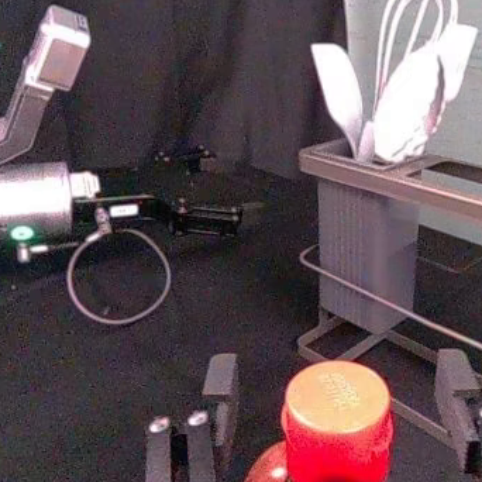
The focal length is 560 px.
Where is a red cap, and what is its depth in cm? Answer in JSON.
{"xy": [336, 413], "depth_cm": 14.7}
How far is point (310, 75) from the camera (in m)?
1.010
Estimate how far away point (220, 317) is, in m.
0.472
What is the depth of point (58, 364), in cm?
42.7
